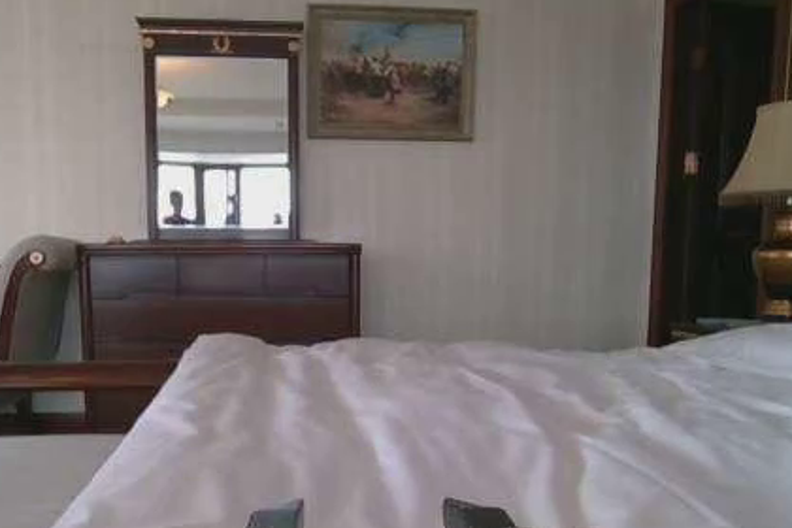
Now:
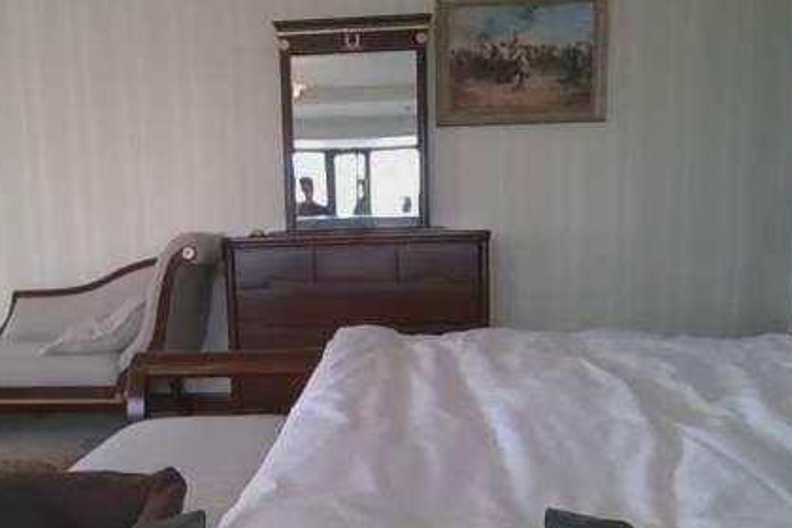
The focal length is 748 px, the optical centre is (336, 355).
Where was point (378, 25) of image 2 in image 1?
[248, 30]
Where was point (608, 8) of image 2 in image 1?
[476, 31]
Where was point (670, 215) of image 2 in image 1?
[534, 237]
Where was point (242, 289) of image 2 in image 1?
[97, 299]
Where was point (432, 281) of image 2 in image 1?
[302, 295]
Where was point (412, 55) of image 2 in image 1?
[283, 65]
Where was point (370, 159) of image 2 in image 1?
[240, 175]
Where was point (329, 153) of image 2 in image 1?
[198, 168]
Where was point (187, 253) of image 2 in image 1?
[35, 258]
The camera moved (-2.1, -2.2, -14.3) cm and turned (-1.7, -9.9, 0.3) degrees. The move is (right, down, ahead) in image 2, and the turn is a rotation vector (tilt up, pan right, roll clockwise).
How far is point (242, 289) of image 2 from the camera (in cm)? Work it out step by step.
In image 1: (97, 299)
Lens distortion: small
Corrected for the turn = (97, 299) rotated by (1.7, 9.9, -0.3) degrees = (233, 280)
Disparity in x = 233 - 242 = -9 px, too small to triangulate
Depth by eye ≈ 328.8 cm
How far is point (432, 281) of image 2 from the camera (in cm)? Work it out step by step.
In image 1: (302, 295)
Lens distortion: small
Corrected for the turn = (302, 295) rotated by (1.7, 9.9, -0.3) degrees = (432, 272)
Disparity in y = 272 - 281 = -9 px, too small to triangulate
Depth by eye ≈ 324.0 cm
